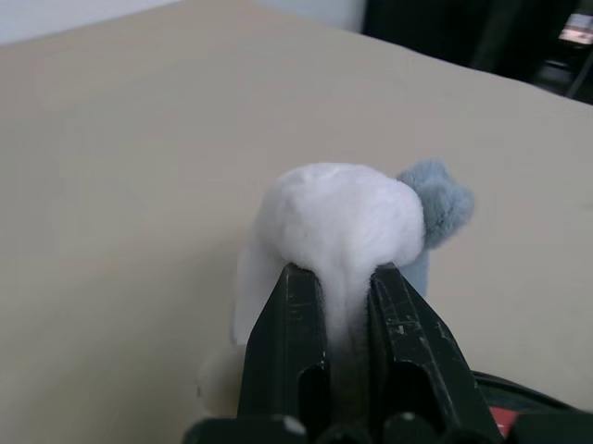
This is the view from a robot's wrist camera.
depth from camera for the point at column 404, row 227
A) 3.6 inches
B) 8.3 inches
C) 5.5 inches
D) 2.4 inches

A)

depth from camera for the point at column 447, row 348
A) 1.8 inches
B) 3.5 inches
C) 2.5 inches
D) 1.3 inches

C)

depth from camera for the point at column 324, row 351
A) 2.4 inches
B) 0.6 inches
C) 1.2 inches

A)

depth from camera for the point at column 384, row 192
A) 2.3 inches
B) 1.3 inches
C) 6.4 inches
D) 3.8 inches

D)

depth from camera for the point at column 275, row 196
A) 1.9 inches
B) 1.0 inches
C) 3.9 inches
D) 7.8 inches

C)

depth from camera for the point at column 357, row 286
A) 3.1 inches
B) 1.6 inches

A)

